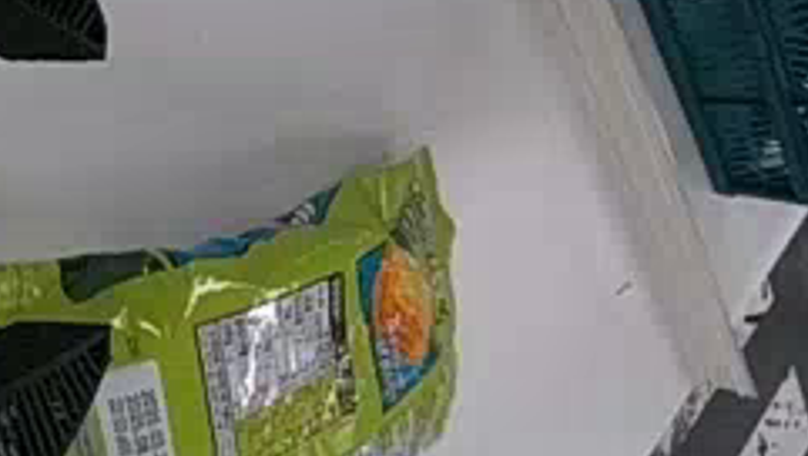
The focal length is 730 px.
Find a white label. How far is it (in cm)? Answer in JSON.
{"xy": [132, 404], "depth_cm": 24.2}
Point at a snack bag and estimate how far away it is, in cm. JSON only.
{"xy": [276, 397], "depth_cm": 27.1}
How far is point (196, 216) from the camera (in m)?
0.315
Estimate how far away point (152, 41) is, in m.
0.295
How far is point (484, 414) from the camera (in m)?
0.437
